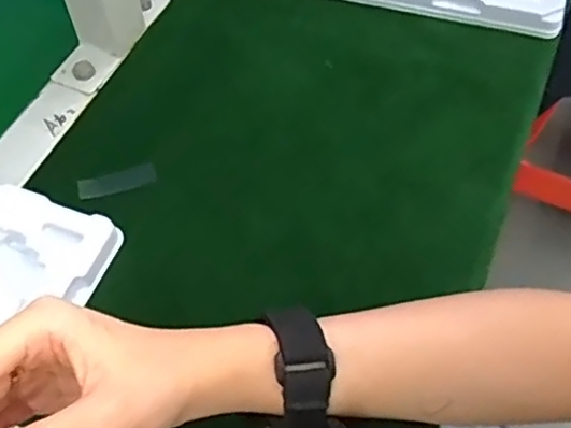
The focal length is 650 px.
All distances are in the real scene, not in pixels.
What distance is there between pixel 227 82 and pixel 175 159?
0.08m

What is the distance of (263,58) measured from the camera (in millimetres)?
487

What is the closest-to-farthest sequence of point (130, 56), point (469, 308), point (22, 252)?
point (469, 308) → point (22, 252) → point (130, 56)

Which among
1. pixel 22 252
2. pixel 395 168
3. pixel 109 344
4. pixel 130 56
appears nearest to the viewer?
pixel 109 344

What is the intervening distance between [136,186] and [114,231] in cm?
4.0

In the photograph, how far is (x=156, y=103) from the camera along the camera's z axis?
18.15 inches

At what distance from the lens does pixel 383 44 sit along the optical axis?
0.49 m

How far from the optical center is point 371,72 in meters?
0.48

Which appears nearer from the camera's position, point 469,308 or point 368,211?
point 469,308

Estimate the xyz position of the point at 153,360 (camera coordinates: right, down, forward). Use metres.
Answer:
(-0.056, 0.061, 0.275)

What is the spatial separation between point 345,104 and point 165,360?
249mm

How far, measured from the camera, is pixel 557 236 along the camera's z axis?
1.19 m

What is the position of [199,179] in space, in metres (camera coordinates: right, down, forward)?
(-0.057, -0.023, 0.429)

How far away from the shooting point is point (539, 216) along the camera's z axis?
117.6cm

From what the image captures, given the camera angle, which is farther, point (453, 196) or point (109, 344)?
point (453, 196)

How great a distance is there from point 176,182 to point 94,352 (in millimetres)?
183

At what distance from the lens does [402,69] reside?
47.9cm

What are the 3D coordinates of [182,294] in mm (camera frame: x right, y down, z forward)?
(-61, 47, 386)

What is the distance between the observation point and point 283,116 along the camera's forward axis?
17.95 inches

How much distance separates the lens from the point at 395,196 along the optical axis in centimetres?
42.2

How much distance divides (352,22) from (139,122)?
0.606 feet

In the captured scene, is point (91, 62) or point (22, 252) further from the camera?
point (91, 62)

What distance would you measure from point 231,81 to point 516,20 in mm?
216
